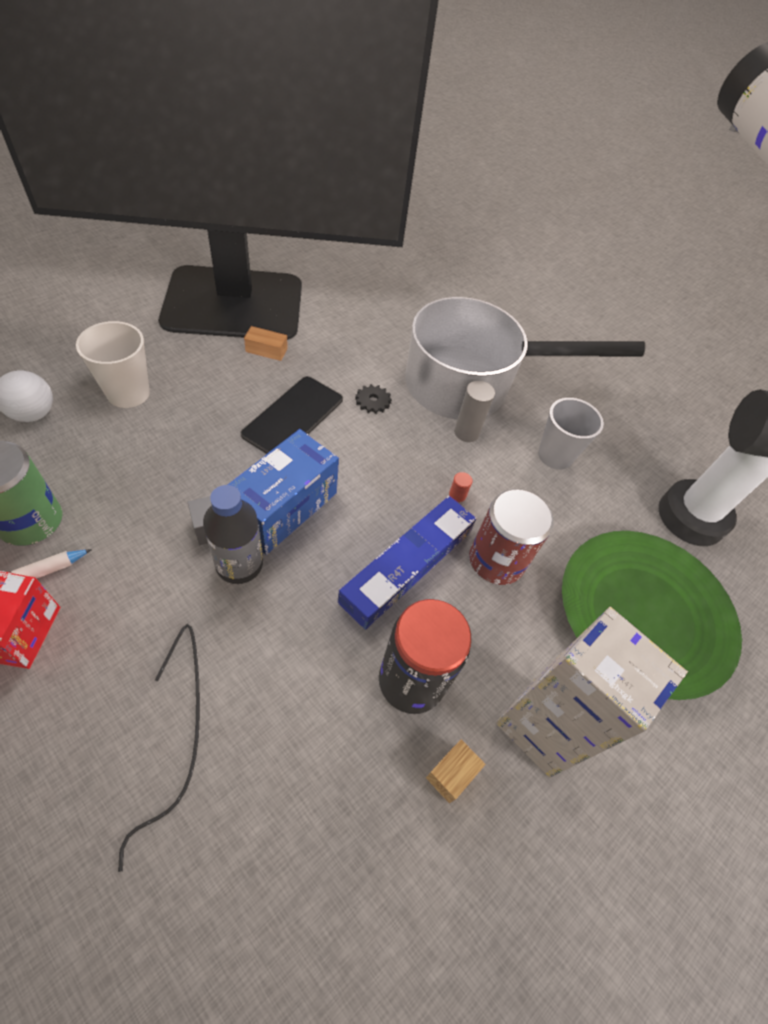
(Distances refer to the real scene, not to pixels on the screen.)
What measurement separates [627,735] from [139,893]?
44.3 centimetres

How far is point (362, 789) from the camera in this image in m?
0.575

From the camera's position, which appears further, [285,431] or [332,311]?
[332,311]

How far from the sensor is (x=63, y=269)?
96.6 cm

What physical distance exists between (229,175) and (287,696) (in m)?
0.691

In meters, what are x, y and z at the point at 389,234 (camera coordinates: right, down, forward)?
(0.008, -0.417, 0.864)

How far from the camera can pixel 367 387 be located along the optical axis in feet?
2.880

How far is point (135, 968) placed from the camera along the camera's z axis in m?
0.481

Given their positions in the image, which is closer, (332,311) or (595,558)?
(595,558)

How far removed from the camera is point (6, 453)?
61.9 cm

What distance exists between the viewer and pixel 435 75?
5.228 ft

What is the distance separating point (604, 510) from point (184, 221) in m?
0.736

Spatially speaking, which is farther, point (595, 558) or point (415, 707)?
point (595, 558)

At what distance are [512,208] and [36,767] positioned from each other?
1.286 m

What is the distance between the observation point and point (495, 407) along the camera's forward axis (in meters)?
0.879

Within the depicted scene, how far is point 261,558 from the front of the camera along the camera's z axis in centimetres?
68.4

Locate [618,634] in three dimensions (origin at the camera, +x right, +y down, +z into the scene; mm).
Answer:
(192, 101, 472)
